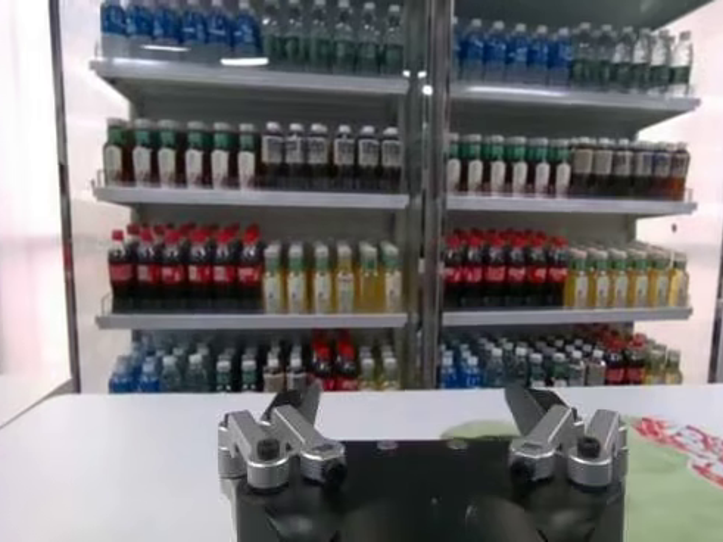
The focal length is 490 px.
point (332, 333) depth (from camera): 1633 mm
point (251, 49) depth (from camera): 1433 mm
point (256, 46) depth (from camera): 1438 mm
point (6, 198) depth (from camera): 2029 mm
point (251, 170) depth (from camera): 1430 mm
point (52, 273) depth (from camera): 2098 mm
